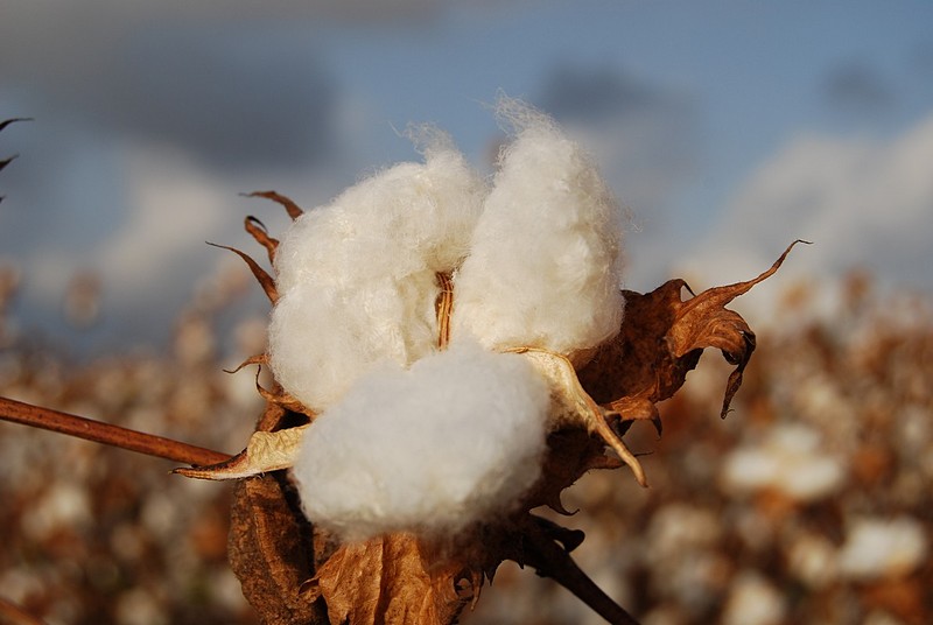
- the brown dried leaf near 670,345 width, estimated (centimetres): 2.3
